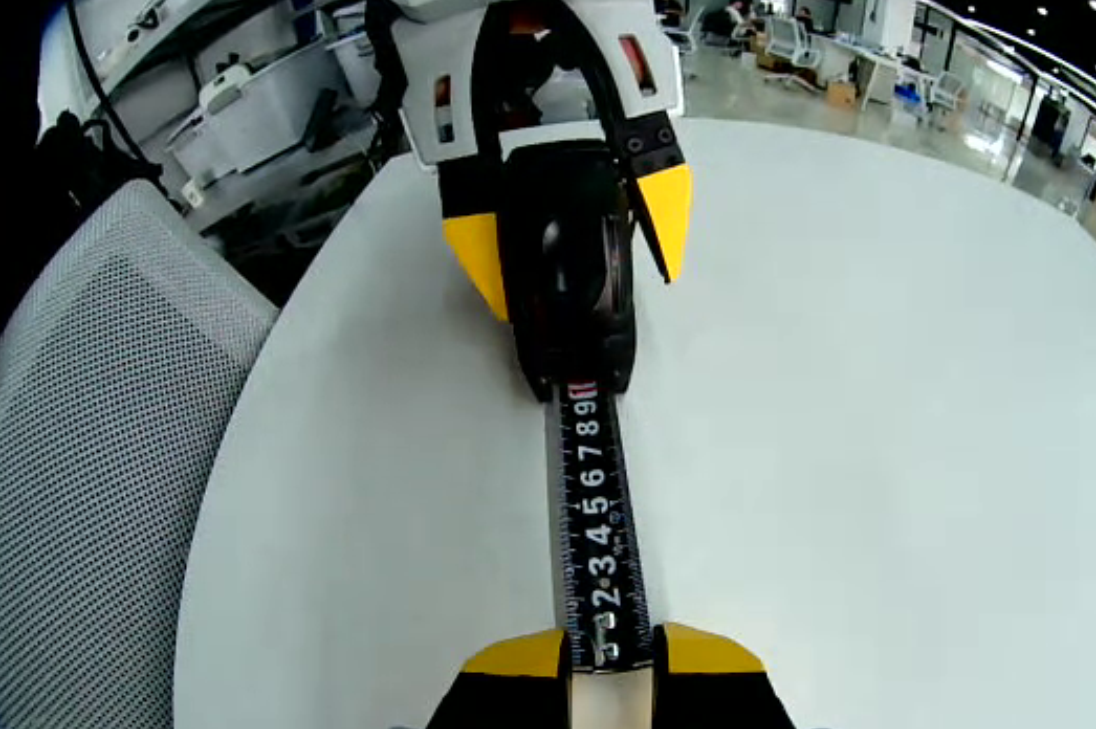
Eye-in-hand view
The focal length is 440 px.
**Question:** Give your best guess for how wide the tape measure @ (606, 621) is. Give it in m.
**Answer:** 0.023

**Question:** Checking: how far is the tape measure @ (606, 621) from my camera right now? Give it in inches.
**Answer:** 4.3

